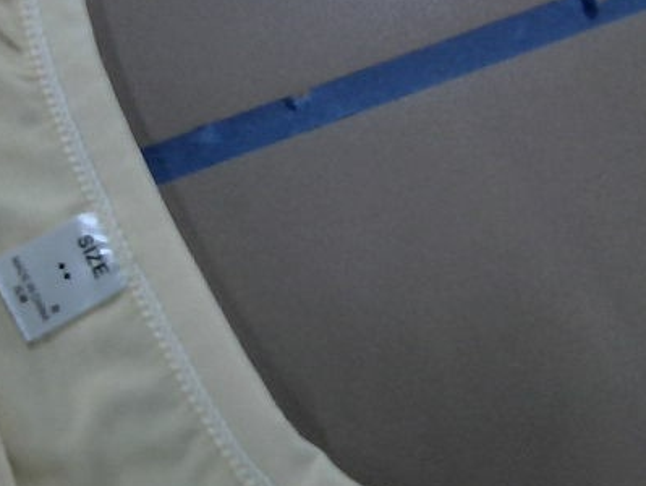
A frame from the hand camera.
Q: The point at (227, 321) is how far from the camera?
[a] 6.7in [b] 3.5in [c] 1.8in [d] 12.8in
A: a
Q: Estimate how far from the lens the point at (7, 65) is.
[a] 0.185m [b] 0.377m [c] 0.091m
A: a
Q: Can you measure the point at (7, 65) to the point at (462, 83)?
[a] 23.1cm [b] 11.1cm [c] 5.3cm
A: b
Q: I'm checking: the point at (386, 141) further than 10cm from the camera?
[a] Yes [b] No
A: a
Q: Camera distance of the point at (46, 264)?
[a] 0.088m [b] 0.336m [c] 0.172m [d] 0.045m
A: c
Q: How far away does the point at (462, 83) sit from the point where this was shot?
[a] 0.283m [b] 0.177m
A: b
